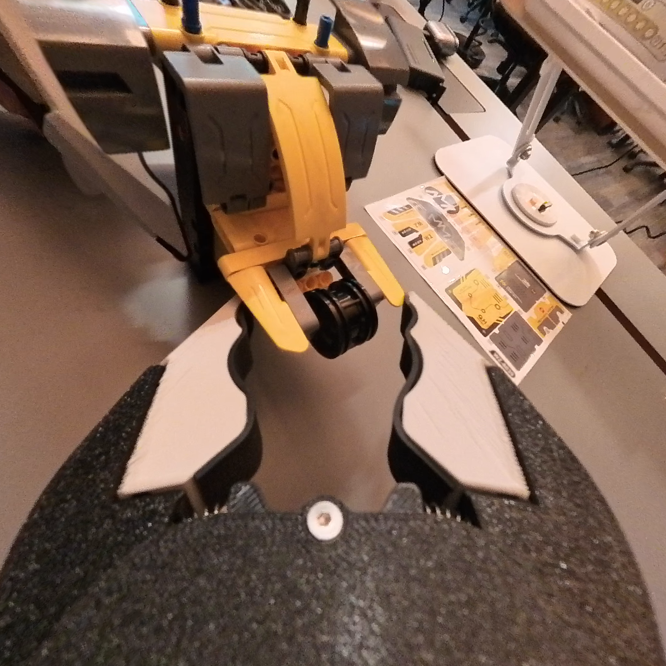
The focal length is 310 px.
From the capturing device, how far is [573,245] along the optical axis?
1.143ft

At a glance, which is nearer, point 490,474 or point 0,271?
point 490,474

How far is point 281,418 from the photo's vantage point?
0.571 ft

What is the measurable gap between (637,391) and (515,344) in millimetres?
138

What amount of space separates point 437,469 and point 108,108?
0.144m

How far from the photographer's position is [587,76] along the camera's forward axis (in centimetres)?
22.4

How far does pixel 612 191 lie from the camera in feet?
8.035

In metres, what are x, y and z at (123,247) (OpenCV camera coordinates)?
(-0.125, -0.052, 0.183)

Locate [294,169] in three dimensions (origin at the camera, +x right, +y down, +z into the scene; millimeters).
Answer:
(-13, -55, 103)

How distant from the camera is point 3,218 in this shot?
0.166 m

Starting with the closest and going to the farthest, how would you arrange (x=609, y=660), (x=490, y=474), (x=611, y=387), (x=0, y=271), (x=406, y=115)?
1. (x=609, y=660)
2. (x=490, y=474)
3. (x=0, y=271)
4. (x=611, y=387)
5. (x=406, y=115)

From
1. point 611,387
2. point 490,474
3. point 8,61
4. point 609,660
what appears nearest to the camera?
point 609,660

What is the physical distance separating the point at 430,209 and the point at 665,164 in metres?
0.159

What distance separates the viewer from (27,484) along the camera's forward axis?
0.424 ft

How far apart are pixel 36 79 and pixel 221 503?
0.149 meters

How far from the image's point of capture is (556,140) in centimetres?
250.3

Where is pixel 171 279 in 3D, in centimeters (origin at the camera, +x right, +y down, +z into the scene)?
(-9.7, -3.2, 18.5)

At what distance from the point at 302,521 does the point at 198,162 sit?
0.104 meters

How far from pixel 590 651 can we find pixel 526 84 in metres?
2.195

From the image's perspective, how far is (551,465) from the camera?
0.215 feet

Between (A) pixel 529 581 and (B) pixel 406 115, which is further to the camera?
(B) pixel 406 115

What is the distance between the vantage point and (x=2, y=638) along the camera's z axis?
0.044 m

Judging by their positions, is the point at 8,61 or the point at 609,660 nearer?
the point at 609,660
